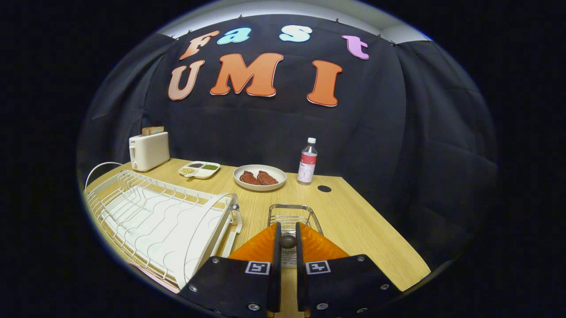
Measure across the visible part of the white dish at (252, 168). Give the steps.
Real size ≈ 19.8 cm
Opposite edges: (233, 175), (285, 180)
Size in the image = √((285 − 233)² + (180 − 175)²) = 52 px
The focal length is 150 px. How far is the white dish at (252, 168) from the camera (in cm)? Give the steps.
Depth = focal length × real size / size in the image = 150 × 19.8 / 52 = 57.1 cm
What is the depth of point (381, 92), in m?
0.588
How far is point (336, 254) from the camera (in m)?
0.079
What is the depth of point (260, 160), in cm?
70.5
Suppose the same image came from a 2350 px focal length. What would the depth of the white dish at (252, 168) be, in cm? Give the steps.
Depth = focal length × real size / size in the image = 2350 × 19.8 / 52 = 894.8 cm
